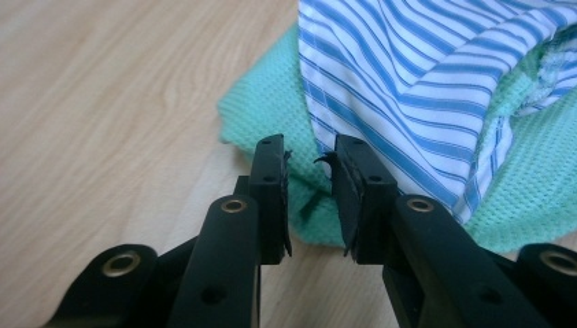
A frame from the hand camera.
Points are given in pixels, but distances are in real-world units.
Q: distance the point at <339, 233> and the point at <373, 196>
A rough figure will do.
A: Straight line: 3cm.
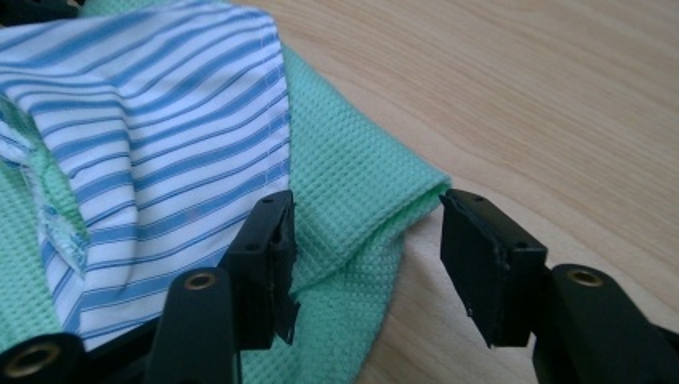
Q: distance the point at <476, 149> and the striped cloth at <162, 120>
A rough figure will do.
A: Straight line: 12cm.
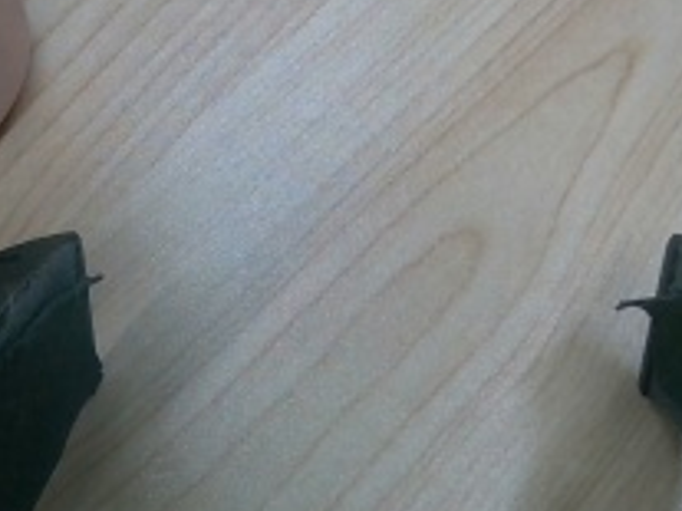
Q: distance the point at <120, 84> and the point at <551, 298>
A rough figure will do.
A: Straight line: 8cm.
